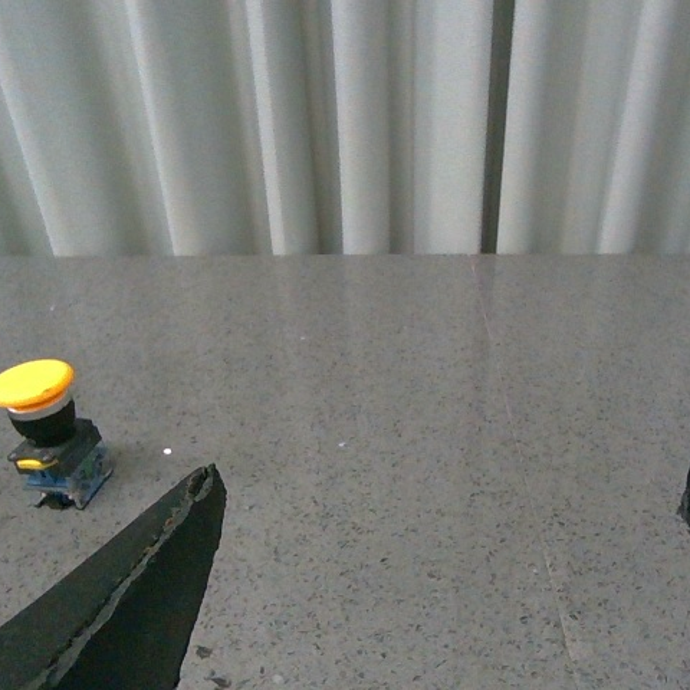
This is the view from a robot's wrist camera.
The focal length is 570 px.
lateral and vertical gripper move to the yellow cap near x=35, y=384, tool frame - 18.9 cm to the left, then 8.9 cm down
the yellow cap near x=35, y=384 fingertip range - 26.6 cm
